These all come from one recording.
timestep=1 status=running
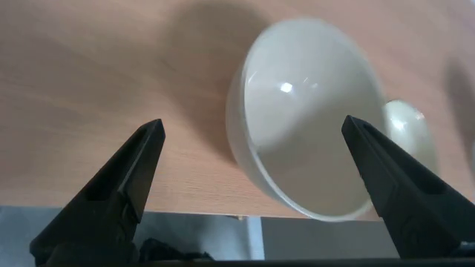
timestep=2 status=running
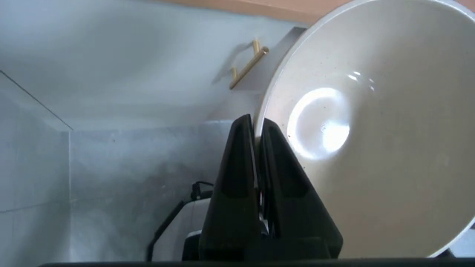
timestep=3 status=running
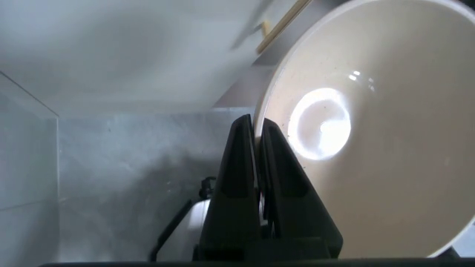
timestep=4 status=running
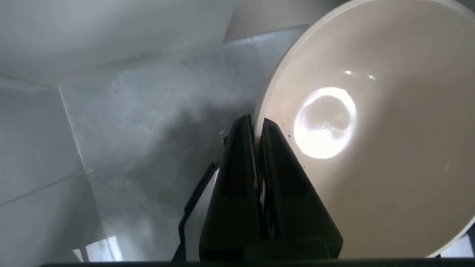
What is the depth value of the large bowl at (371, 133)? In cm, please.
18.0
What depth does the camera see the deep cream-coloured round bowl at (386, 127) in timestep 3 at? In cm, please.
18.5
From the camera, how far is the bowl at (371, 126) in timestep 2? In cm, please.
19.0
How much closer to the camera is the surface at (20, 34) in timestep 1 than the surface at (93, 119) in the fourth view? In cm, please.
49.2
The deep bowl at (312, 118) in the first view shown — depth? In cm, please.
22.9
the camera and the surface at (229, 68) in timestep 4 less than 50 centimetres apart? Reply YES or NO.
NO.
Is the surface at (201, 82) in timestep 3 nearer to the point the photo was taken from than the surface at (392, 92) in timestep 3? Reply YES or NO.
NO.
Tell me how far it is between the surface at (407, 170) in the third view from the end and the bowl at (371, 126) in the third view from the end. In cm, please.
4.2
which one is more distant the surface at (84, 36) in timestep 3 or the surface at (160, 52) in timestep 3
surface at (160, 52) in timestep 3
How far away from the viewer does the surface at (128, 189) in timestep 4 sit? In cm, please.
68.0
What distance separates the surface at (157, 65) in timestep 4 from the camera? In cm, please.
66.1
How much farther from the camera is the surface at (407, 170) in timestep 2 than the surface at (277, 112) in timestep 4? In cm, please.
2.6
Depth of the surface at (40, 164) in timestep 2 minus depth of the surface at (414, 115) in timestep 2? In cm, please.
41.1
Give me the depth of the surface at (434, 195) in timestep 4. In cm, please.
15.9
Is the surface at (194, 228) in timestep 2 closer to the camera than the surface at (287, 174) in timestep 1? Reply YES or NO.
NO.
